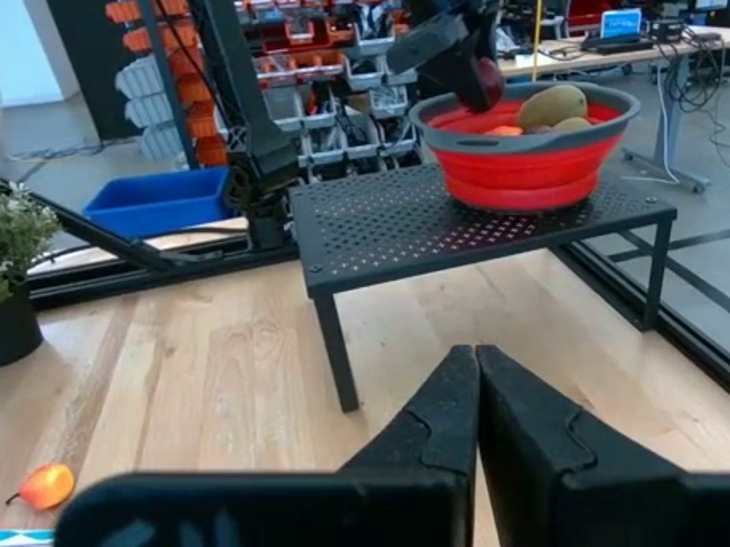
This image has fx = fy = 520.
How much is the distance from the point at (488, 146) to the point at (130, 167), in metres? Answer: Roughly 4.10 metres
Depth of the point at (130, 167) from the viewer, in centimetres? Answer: Roughly 400 centimetres
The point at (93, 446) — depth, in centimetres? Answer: Roughly 47 centimetres
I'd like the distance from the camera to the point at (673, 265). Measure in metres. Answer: Roughly 2.11 metres
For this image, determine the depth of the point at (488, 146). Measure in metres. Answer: Roughly 0.37 metres
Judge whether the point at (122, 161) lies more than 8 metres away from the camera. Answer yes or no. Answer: No
